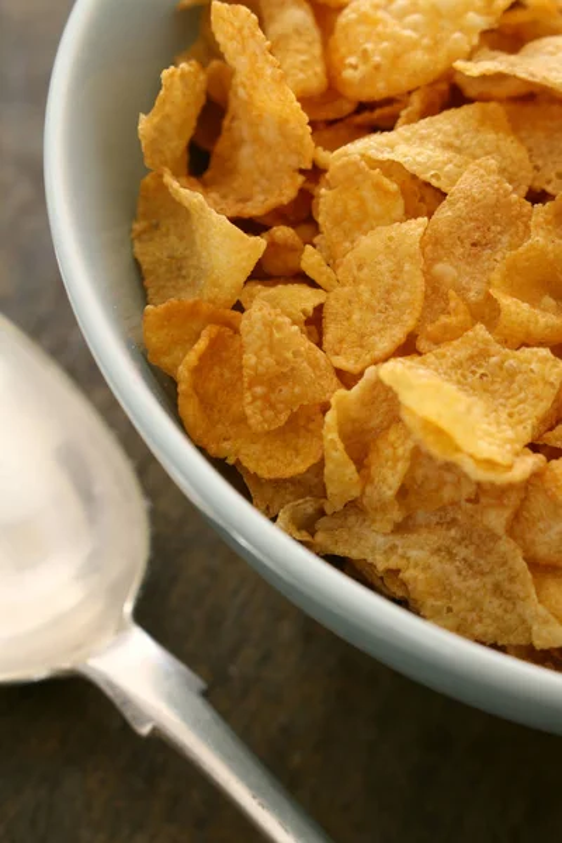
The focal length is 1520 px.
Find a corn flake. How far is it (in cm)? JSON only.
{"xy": [450, 146], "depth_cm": 23.2}
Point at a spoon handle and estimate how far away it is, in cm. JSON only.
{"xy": [194, 729], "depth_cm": 23.7}
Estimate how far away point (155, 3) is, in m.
0.247
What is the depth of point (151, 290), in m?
0.233
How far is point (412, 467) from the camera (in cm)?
20.9
